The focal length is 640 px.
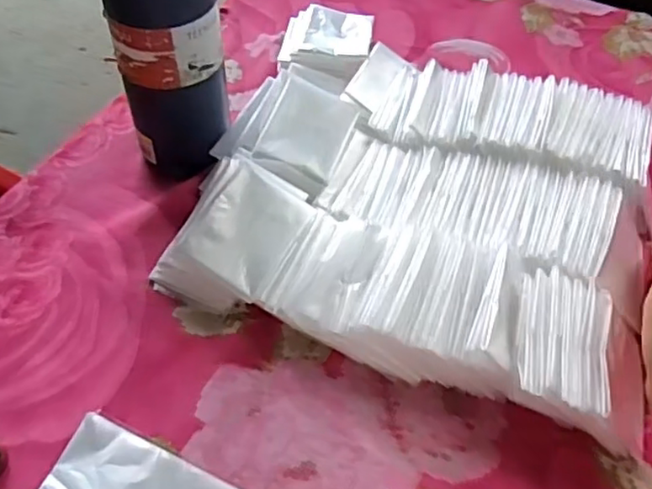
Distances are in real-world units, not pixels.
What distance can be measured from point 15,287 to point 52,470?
0.139 m

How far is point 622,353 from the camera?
42.0 cm

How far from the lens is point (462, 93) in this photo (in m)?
0.511

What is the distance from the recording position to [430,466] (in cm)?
39.5

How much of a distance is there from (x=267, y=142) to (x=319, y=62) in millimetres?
104

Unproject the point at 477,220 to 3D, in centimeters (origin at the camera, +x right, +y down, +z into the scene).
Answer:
(10.7, -1.8, 45.5)

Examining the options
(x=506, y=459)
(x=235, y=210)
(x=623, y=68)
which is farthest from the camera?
(x=623, y=68)

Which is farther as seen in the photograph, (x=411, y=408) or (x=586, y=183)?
(x=586, y=183)

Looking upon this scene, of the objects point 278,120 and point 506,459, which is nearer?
point 506,459

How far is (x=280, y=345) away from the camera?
0.435 m

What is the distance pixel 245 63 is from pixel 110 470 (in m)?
0.386

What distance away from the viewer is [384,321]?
1.319ft

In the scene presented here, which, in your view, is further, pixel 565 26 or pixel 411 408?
pixel 565 26

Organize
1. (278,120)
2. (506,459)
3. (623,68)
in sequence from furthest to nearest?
(623,68)
(278,120)
(506,459)

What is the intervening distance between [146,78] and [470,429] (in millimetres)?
319

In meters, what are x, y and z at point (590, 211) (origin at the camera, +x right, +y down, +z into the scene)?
(0.183, -0.023, 0.448)

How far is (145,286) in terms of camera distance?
46.0 centimetres

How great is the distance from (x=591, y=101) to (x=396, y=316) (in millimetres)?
247

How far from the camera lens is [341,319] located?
1.349 ft

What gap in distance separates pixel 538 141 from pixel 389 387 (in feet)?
0.702

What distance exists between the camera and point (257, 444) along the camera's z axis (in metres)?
0.398

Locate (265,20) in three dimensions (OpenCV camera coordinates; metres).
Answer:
(-0.062, -0.231, 0.644)

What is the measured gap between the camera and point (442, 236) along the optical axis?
43.3 cm
